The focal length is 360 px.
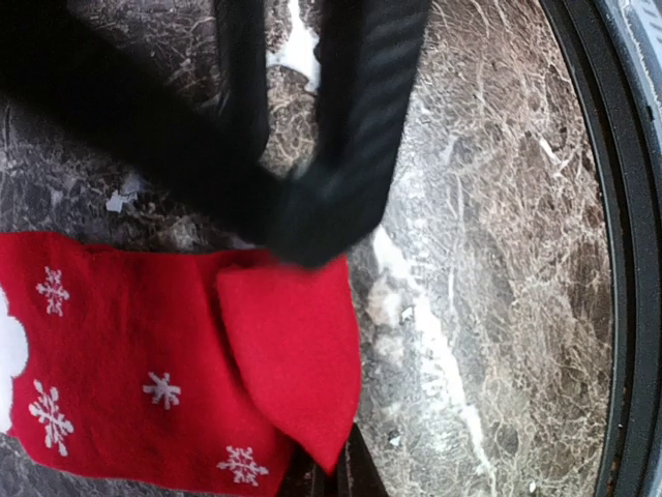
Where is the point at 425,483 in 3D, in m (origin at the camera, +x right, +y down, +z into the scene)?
(0.036, 0.080, 0.101)

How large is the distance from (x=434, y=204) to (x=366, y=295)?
35mm

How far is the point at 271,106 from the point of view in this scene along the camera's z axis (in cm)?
10.2

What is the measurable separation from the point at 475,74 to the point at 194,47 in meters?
0.098

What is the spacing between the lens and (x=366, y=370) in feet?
0.332

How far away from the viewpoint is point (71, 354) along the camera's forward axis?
0.290 feet

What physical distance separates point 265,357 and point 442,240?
0.062 metres

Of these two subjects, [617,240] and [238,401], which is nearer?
[238,401]

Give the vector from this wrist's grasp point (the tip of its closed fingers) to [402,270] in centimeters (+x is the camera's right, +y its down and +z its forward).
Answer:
(2.1, -4.8, 1.1)

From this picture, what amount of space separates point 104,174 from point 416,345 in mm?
111

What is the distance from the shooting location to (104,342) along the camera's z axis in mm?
90

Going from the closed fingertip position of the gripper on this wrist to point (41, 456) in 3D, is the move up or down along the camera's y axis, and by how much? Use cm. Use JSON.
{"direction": "down", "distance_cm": 1.9}

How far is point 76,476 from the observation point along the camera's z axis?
0.298ft

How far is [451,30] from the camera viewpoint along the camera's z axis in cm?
10.8

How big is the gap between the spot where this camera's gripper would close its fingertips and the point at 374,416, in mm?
16

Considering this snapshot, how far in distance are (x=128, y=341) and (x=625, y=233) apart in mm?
188

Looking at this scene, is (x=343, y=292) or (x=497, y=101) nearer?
(x=343, y=292)

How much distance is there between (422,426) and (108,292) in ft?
0.346

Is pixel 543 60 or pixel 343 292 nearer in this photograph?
pixel 343 292

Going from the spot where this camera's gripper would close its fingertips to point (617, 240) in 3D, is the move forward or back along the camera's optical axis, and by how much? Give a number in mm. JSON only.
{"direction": "forward", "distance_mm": 18}

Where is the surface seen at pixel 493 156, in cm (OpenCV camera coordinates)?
(5.8, -3.1, 10.7)

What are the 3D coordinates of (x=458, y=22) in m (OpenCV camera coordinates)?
(0.052, -0.086, 0.109)

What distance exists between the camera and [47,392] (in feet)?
0.284

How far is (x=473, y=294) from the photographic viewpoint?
10.5cm

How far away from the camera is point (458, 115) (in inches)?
4.20
